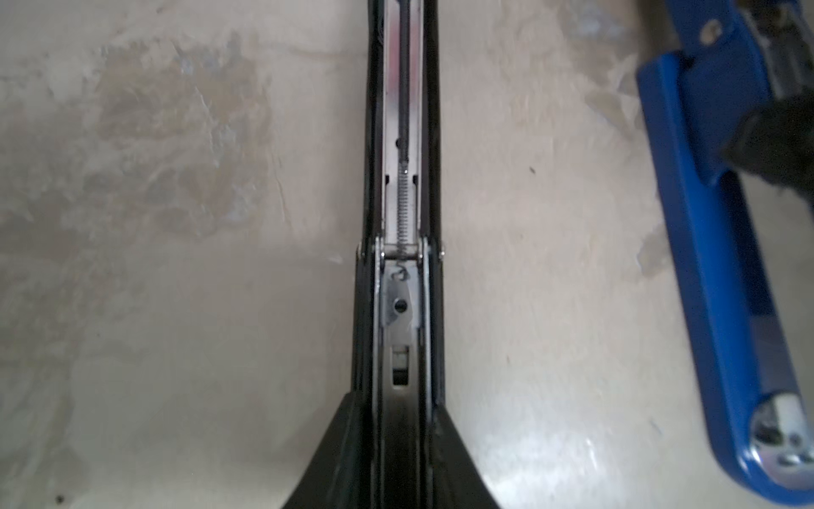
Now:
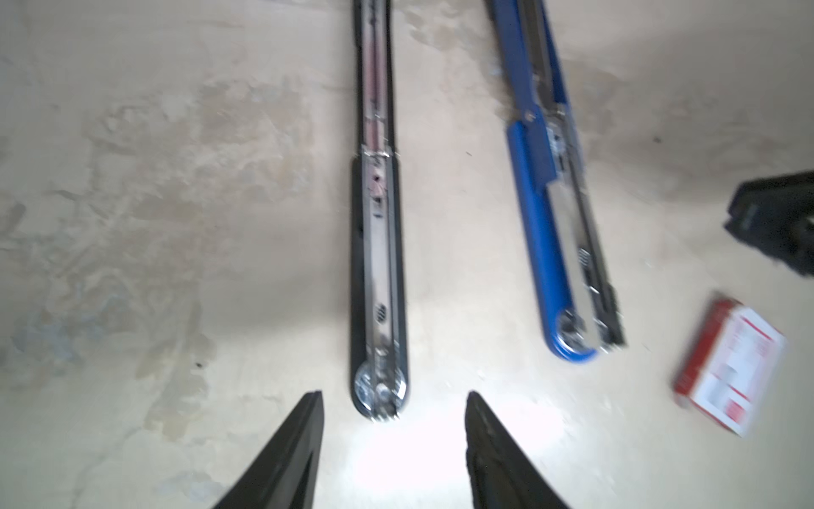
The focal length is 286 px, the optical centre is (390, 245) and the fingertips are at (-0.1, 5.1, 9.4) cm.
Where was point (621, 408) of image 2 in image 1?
out of view
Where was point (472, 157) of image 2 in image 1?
[539, 176]
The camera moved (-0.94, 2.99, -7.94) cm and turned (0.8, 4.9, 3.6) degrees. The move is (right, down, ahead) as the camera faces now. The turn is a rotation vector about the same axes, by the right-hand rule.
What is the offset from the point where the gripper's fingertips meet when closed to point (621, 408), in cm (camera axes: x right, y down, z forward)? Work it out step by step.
In image 1: out of view, so can't triangulate
Depth ≈ 18.6 cm
Right of the camera ≈ 15.1 cm
Down from the camera ≈ 10.0 cm
From the fingertips = (right, down, depth) - fingertips = (15.1, 10.0, 18.6) - (-0.1, 5.1, 9.4) = (15.2, 4.9, 9.2) cm
Between the fingers? no
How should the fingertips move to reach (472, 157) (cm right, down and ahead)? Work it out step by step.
In image 1: (539, 176)
Lens distortion: small
Corrected for the turn = (539, 176) rotated by (-0.8, -4.9, -3.6) degrees = (505, 175)
Shift in x = 505 - 472 = 33 px
Pixels from centre = 505 - 390 = 115 px
Depth = (focal length * move right - pixels from centre * move ahead) / shift = (286 * (-0.94) - 115 * (-7.94)) / 33 = (-268.84 - (-913.1)) / 33 = 644.26 / 33 = 19.5 cm
Right of the camera ≈ 5.6 cm
Down from the camera ≈ -5.7 cm
From the fingertips = (right, down, depth) - fingertips = (5.6, -5.7, 19.5) - (-0.1, 5.1, 9.4) = (5.7, -10.8, 10.1) cm
Between the fingers? no
